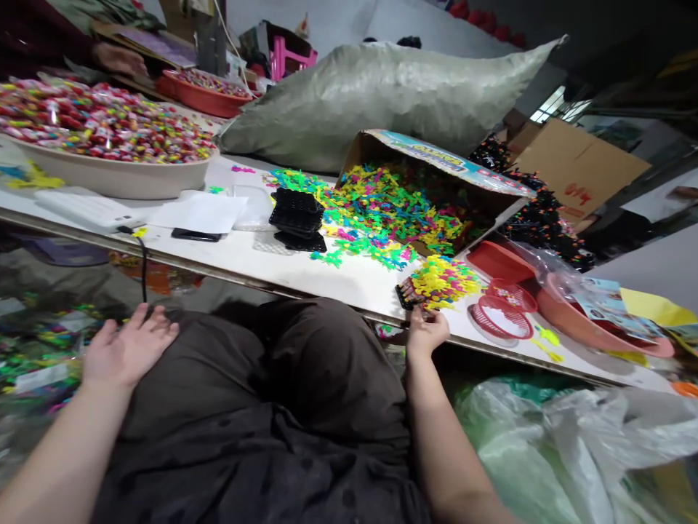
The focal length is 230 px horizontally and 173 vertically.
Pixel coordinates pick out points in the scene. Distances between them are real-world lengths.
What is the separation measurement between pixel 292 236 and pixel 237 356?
1.107ft

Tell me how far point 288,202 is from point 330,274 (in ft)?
0.693

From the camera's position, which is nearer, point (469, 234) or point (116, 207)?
point (116, 207)

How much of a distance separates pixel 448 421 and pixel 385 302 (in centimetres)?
25.4

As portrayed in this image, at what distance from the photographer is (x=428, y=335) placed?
0.401 m

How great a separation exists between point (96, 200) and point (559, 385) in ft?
3.877

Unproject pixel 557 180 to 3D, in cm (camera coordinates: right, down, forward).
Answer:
(116.3, -60.1, 126.9)

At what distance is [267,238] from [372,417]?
0.459 m

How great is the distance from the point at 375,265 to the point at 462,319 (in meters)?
0.259

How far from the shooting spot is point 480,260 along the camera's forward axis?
773mm

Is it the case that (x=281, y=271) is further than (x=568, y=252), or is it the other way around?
(x=568, y=252)

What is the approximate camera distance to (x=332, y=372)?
1.013ft

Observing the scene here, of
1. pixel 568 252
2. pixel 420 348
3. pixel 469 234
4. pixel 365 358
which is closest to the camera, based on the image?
pixel 365 358

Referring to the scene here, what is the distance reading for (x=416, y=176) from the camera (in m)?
0.762

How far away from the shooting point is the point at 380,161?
2.492ft

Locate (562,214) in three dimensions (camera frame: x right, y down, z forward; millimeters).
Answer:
(1339, -391, 1420)

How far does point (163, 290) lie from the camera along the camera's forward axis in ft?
2.930

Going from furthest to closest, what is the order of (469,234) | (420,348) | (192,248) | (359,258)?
(469,234)
(359,258)
(192,248)
(420,348)

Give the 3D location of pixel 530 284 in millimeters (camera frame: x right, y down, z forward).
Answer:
(616, 103, 769)

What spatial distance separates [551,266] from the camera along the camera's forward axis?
69.3 centimetres

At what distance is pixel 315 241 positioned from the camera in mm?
529

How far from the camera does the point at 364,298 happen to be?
46.7 cm
